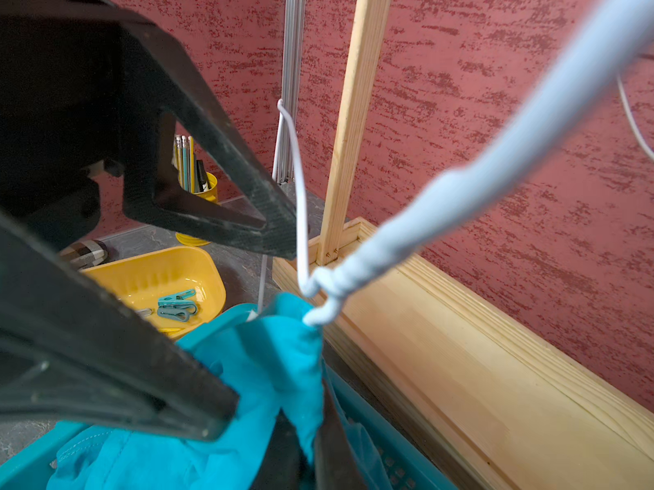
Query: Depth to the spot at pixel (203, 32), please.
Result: 0.528 m
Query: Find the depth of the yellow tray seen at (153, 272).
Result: 0.430 m
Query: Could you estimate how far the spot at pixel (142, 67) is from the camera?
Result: 0.080 m
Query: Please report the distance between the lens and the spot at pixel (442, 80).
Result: 0.472 m
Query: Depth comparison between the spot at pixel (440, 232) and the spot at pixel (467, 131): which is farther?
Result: the spot at pixel (467, 131)
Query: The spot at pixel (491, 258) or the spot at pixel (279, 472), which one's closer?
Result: the spot at pixel (279, 472)
